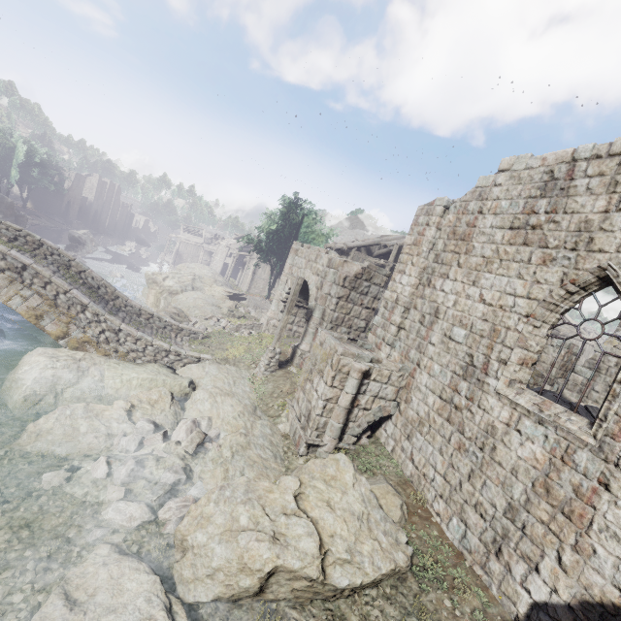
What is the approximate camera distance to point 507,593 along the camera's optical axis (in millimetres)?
6141

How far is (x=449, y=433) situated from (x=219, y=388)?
8481 mm

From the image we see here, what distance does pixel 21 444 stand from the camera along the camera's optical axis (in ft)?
28.3

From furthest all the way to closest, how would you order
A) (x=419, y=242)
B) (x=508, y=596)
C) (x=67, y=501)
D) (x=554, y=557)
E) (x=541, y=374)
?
1. (x=541, y=374)
2. (x=419, y=242)
3. (x=67, y=501)
4. (x=508, y=596)
5. (x=554, y=557)

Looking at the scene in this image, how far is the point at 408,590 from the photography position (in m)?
6.29

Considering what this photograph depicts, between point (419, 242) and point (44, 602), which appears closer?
point (44, 602)

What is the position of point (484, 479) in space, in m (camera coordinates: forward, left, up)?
(7.15, -4.01, -3.90)

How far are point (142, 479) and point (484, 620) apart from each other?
815 cm

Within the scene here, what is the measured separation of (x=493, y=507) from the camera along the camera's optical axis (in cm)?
681

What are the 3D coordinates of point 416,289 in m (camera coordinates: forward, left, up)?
(10.81, -3.70, 0.73)

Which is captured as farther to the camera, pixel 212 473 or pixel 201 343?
pixel 201 343

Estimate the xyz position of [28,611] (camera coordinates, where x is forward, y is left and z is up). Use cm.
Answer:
(516, 469, -501)

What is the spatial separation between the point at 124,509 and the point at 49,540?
4.36 ft

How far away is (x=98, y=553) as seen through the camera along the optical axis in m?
6.08

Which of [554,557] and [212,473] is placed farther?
[212,473]

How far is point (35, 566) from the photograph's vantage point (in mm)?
5840

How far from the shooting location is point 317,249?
17812 millimetres

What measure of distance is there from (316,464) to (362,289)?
10.0m

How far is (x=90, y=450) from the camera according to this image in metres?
8.84

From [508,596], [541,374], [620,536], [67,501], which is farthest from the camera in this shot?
[541,374]

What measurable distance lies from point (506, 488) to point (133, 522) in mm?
8267

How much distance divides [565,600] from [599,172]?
8.38 meters

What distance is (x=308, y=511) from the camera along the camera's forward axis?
6016 mm
